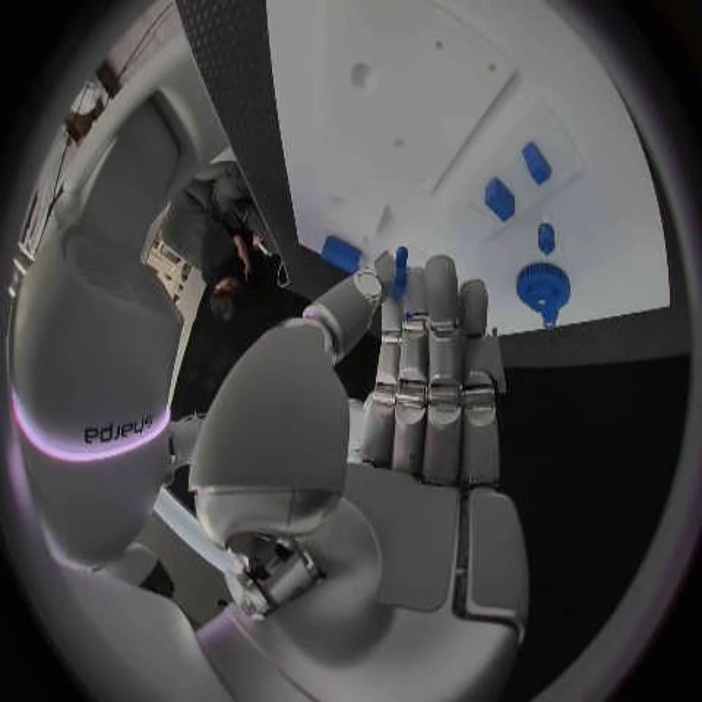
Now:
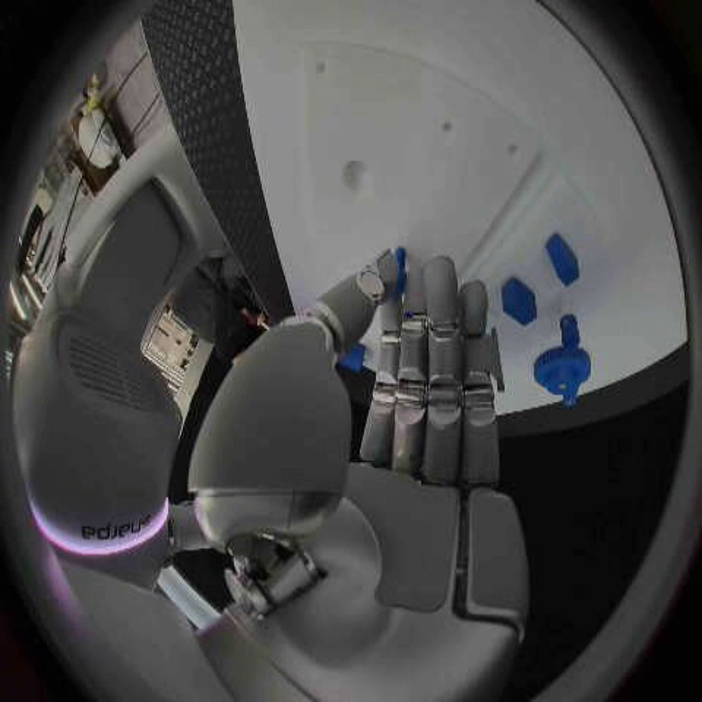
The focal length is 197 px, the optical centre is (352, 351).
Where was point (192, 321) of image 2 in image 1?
[184, 248]
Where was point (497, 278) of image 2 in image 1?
[481, 178]
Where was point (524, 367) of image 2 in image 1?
[508, 280]
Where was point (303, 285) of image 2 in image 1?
[305, 183]
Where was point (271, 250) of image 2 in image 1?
[276, 150]
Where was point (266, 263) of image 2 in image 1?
[270, 164]
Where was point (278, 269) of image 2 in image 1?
[281, 170]
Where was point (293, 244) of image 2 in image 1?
[299, 140]
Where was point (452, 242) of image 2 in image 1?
[442, 139]
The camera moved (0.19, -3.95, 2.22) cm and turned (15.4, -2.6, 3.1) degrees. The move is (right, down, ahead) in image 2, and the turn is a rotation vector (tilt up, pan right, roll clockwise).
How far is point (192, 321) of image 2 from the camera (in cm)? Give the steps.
Match in image 1: (184, 248)
Lens distortion: too large to triangulate
Depth by eye ≈ 100.4 cm
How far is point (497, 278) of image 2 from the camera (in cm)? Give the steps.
Match in image 1: (481, 178)
Lens distortion: too large to triangulate
Depth by eye ≈ 10.4 cm
